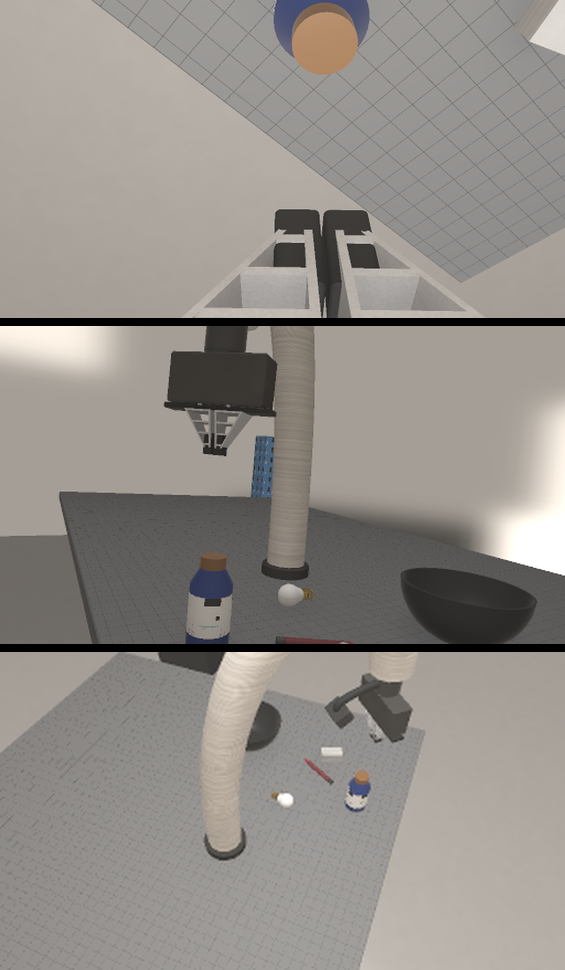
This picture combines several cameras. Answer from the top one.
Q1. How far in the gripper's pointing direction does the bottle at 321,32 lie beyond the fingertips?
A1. That'd be 11.3 cm.

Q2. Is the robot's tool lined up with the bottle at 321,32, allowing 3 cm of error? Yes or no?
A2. yes

